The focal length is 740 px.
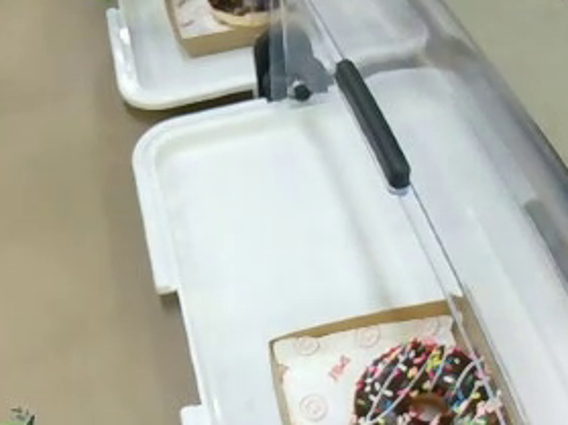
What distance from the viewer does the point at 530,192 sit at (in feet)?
1.260

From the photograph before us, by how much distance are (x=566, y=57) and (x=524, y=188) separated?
73.29 inches

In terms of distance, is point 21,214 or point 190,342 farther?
point 21,214

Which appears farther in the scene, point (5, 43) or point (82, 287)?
point (5, 43)

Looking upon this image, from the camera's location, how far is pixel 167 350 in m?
0.526

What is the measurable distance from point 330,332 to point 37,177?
319 millimetres

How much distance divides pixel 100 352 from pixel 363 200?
0.239 metres

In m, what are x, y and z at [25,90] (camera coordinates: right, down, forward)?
(-0.267, -0.131, 0.737)

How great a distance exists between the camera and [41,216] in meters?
0.620

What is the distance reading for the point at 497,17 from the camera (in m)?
2.178

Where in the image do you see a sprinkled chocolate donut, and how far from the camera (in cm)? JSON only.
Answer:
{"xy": [420, 409], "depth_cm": 44.2}

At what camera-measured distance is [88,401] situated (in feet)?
1.645

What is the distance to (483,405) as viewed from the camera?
0.443 m

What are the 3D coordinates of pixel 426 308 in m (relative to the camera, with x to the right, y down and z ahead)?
(0.099, 0.065, 0.506)

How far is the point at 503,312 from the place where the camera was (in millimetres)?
322

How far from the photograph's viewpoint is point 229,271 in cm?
55.9

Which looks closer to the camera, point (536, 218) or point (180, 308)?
point (536, 218)

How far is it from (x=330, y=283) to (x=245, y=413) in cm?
12.1
